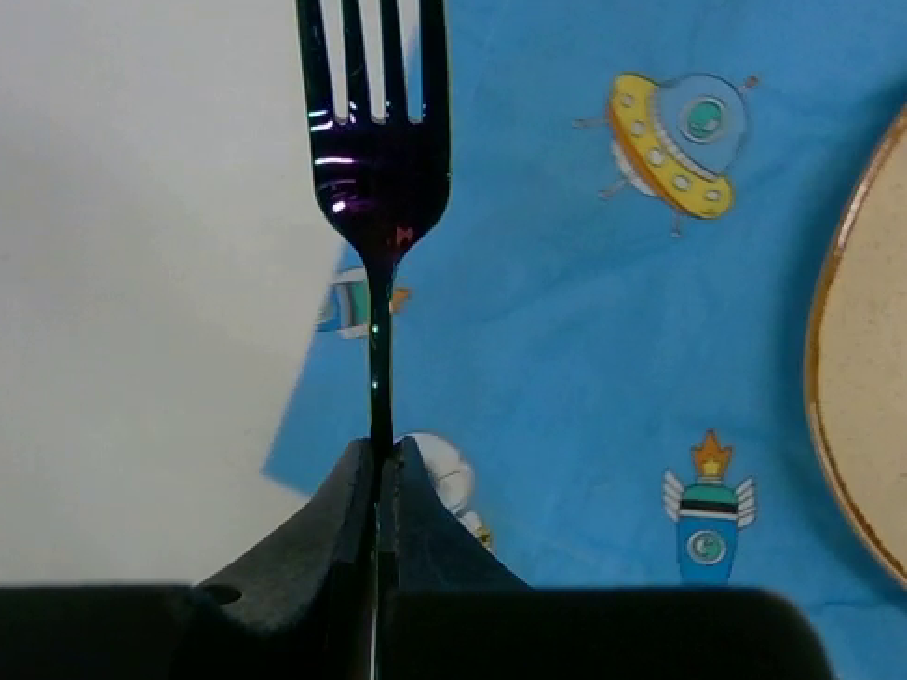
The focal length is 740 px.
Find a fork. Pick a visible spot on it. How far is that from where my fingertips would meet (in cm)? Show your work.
Where the fingertips would meet: pixel (385, 454), depth ≈ 14.9 cm
Fork: pixel (380, 168), depth ≈ 12.5 cm
Forward = object depth - fingertip depth = 12.5 - 14.9 = -2.4 cm
Right of the fingertips ≈ 0.0 cm
Down from the fingertips ≈ -5.2 cm
Straight-line distance = sqrt(forward^2 + right^2 + down^2) = sqrt((-2.4)^2 + 0.0^2 + (-5.2)^2) = 5.7 cm
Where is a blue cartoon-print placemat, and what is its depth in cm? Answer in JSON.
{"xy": [682, 82], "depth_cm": 23.8}
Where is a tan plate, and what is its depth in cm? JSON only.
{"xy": [906, 321], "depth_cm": 21.0}
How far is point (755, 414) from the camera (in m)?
0.232
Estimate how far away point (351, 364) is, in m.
0.286
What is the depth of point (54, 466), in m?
0.341
